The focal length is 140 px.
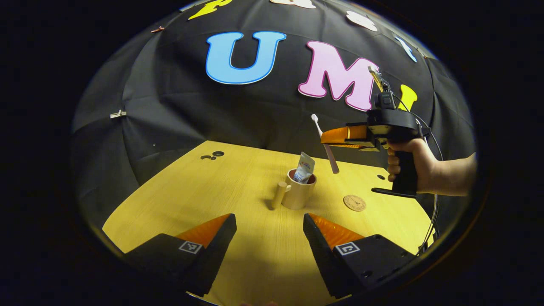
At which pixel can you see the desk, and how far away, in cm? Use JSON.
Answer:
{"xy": [238, 199], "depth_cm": 34.5}

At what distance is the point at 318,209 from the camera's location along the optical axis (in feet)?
1.13

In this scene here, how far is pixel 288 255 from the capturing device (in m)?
0.20

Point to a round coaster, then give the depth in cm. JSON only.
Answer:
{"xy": [354, 202], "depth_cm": 36.5}

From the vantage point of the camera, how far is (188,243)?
62mm

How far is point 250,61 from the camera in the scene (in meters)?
0.39

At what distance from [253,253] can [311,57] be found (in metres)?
0.70

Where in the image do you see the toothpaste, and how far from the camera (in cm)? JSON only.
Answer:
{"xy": [304, 167], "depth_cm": 29.1}

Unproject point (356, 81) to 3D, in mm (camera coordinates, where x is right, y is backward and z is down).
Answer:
(350, -397, -346)

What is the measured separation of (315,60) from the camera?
1.238 ft

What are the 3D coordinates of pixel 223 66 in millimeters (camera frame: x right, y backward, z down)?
(-189, -402, -398)

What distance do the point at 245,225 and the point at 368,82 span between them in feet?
2.37

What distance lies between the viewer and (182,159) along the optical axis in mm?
482

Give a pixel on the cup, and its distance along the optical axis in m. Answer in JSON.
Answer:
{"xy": [299, 193], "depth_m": 0.311}

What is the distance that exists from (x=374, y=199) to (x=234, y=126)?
2.280 ft

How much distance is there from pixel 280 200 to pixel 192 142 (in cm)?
58.7

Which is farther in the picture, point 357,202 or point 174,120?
point 174,120

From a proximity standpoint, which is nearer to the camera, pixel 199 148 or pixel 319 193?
pixel 319 193

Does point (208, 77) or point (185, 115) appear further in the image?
point (185, 115)

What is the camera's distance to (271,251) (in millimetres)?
212

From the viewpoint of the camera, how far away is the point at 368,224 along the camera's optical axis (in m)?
0.28
